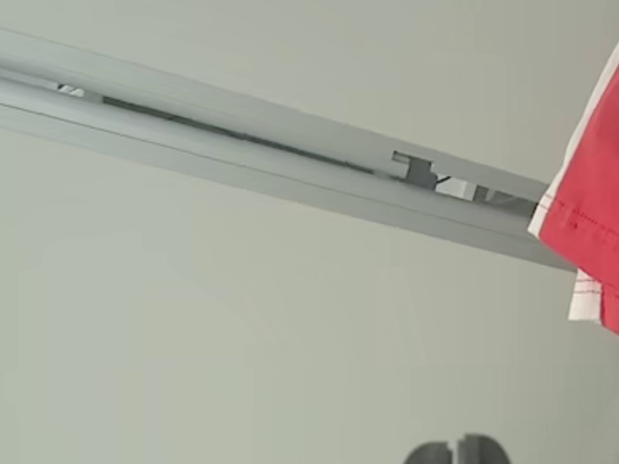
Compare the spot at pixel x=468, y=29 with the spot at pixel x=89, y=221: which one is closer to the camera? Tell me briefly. It's the spot at pixel x=468, y=29.
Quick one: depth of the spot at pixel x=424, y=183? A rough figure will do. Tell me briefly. 70 cm.
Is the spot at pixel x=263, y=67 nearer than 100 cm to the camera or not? Yes.
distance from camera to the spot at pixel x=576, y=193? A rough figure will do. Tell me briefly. 31 cm, roughly.
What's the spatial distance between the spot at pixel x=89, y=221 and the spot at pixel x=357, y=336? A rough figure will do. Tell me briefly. Around 26 cm, point to point.
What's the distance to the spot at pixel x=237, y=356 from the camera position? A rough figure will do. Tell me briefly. Its depth is about 77 cm.
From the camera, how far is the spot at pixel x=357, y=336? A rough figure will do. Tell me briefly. Close to 74 cm.
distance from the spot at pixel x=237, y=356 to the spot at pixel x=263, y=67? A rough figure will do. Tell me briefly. The distance is about 27 cm.
